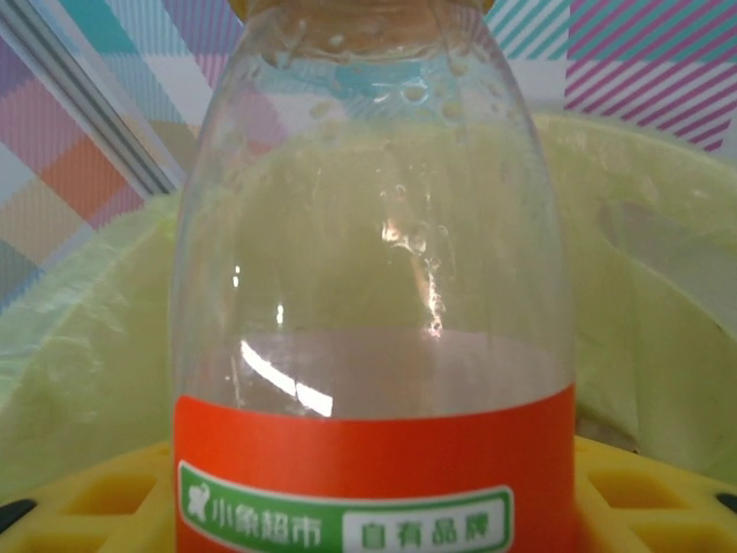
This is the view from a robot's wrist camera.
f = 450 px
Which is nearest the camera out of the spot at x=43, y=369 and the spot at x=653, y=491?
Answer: the spot at x=653, y=491
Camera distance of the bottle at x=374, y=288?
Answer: 65 mm
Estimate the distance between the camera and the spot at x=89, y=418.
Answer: 177 mm
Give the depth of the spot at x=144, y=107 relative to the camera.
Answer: 571 mm
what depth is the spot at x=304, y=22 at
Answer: 80 mm
